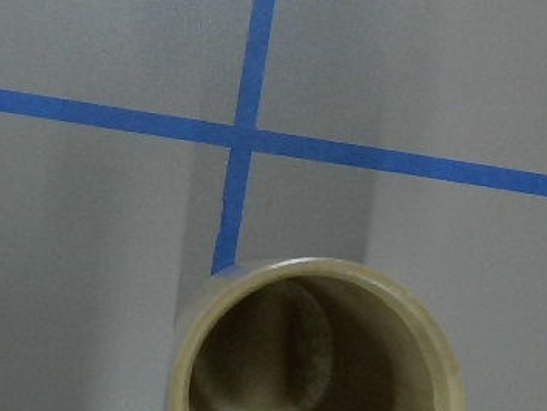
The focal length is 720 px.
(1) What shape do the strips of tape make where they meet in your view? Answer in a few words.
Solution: A cross
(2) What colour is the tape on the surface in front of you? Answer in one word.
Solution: Blue
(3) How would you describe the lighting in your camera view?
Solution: The lighting is rather dim, with soft shadows on the grey surface.
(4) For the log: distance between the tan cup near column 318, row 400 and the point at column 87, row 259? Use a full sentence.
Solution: The segment joining the tan cup near column 318, row 400 and the point at column 87, row 259 has a length of 4.7 inches.
